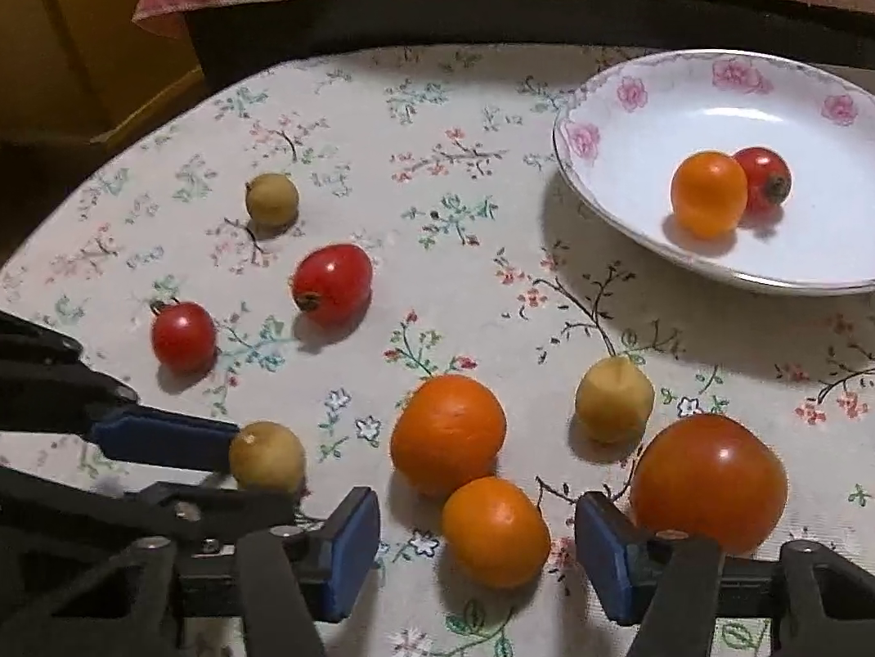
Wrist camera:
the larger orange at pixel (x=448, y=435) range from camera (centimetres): 17
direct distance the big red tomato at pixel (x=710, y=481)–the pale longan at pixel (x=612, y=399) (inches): 2
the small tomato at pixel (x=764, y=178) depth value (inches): 9
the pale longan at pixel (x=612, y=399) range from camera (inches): 7
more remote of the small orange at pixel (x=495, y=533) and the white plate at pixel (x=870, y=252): white plate
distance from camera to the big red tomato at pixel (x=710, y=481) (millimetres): 144
